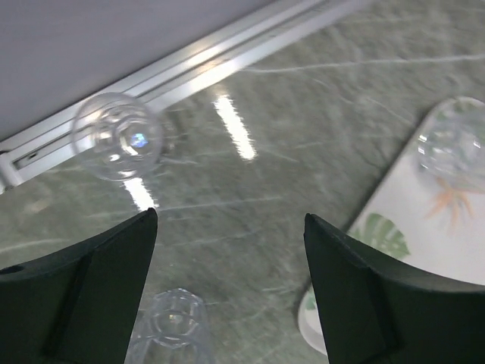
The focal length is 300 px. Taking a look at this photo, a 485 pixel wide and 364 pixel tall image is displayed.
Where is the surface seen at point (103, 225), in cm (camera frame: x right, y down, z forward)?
(-13.6, 4.1, 29.1)

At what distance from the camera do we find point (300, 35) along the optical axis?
0.29 metres

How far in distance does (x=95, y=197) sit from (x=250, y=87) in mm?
185

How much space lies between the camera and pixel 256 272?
1.030 feet

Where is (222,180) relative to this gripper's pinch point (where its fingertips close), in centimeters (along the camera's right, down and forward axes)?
(-1.3, -2.1, 14.8)

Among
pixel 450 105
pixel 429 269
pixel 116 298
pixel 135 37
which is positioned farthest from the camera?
pixel 429 269

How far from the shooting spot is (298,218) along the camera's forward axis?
311 millimetres

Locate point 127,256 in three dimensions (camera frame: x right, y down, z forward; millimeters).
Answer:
(-44, 27, 112)

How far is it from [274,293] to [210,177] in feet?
0.47

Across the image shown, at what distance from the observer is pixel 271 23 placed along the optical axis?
0.30 metres

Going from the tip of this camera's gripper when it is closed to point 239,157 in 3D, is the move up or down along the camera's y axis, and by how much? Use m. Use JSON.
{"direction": "up", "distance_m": 0.044}

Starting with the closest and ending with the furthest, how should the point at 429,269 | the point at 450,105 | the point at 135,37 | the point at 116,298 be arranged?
the point at 116,298 < the point at 135,37 < the point at 450,105 < the point at 429,269

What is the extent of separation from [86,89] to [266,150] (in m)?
0.19

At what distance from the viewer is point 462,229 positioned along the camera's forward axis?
0.33 metres

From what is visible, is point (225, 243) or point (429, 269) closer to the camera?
point (225, 243)

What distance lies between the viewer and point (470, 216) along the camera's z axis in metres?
0.33

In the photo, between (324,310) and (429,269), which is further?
(429,269)

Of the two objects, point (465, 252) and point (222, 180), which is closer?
point (222, 180)

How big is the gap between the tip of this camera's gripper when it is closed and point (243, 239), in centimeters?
16.4

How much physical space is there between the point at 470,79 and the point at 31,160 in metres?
0.46

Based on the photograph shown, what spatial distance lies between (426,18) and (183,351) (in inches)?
16.92

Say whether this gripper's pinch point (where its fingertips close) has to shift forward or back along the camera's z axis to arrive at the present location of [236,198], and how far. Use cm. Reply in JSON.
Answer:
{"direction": "forward", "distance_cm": 15.2}

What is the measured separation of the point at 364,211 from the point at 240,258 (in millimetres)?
140

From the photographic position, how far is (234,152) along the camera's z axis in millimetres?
295

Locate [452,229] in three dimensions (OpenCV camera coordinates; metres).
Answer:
(0.233, 0.050, 0.325)

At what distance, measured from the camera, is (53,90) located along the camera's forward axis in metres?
0.28

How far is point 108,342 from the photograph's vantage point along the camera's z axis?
0.10 m
